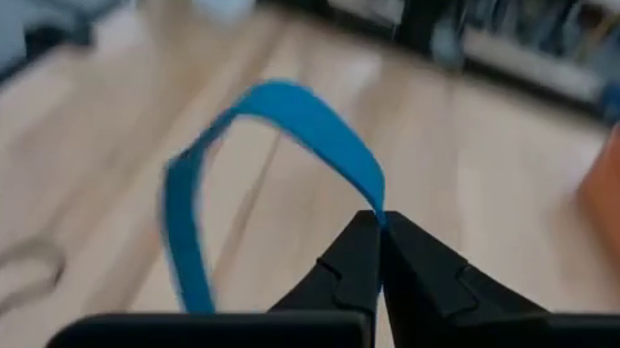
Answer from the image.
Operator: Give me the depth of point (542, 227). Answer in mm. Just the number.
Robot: 414
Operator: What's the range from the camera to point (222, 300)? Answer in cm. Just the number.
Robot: 27.8
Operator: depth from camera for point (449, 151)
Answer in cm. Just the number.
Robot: 46.4
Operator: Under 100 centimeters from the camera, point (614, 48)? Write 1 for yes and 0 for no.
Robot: 0
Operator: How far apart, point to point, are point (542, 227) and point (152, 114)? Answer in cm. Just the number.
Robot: 39.2
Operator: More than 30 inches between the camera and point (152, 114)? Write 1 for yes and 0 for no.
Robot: 0
